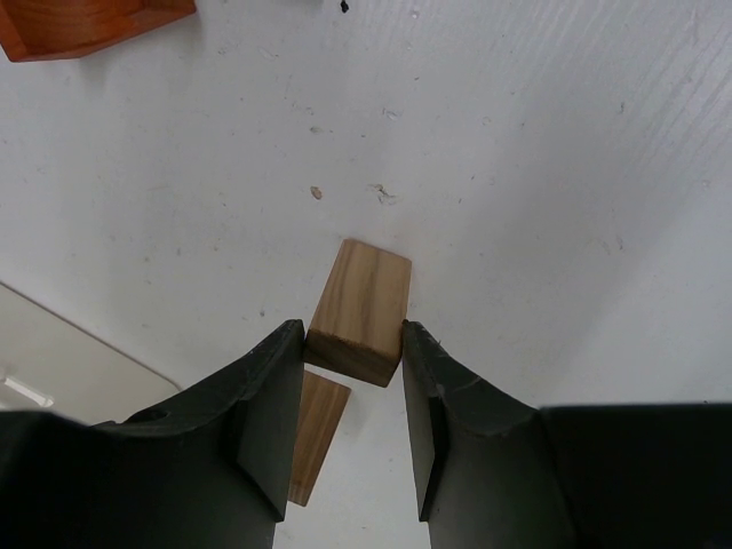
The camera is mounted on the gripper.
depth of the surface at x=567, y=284 17.2 centimetres
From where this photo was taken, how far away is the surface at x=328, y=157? 17.1 centimetres
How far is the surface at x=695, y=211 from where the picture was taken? 14.9 centimetres
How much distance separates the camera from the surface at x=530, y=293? 17.8 centimetres
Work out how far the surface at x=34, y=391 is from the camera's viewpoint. 21.4 centimetres
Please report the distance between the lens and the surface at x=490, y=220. 16.8 centimetres
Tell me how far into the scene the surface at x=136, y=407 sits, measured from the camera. 23.3 centimetres
